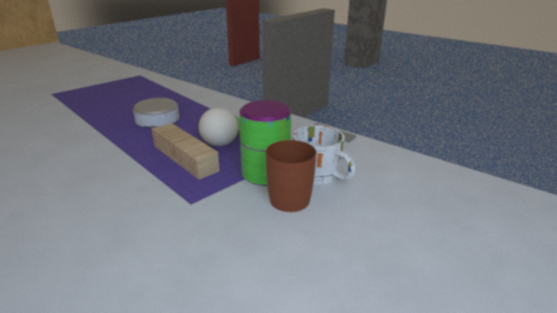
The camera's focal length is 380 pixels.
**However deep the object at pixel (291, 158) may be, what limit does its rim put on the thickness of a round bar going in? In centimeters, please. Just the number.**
6.4

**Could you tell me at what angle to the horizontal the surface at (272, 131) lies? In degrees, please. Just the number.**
90

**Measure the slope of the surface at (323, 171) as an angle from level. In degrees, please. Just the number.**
89

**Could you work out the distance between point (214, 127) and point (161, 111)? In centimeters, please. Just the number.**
15.4

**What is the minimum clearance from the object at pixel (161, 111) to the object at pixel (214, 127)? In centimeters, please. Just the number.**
9.7

